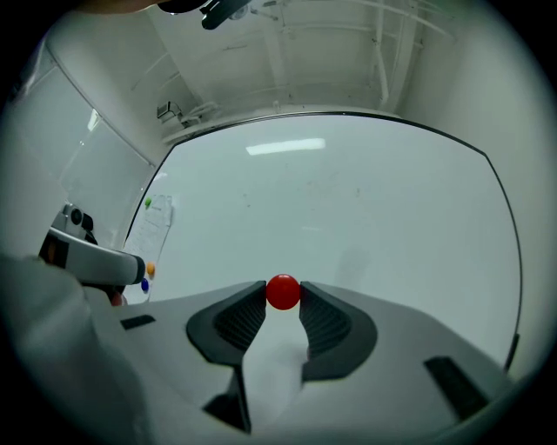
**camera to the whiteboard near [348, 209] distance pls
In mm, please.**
About 171 millimeters.

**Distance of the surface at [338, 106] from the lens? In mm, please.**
About 1059 millimeters.

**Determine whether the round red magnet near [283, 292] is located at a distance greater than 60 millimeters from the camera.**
Yes.

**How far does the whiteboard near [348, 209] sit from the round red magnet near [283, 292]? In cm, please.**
About 13.7 centimeters.

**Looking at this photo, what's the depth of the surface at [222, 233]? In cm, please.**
About 20.1 centimeters.

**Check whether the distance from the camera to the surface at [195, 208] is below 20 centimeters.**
No.

